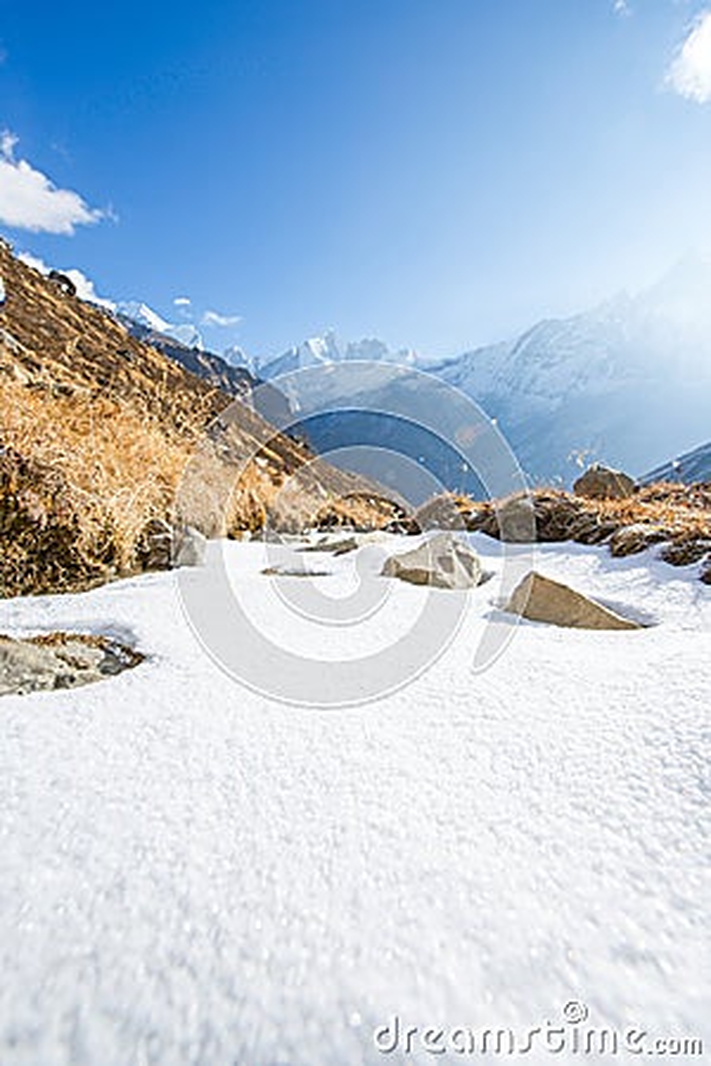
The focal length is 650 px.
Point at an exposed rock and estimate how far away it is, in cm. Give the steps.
Location: (562, 607)
Opposite edges: (513, 593), (638, 628)
Apparent size = √((638 - 513)² + (628 - 593)²) = 130 px
Actual size ≈ 40.0 cm
Depth = focal length × actual size / apparent size = 650 × 40.0 / 130 = 200.0 cm
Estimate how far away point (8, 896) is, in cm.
171.1
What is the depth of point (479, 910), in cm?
170.6
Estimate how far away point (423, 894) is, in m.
1.713
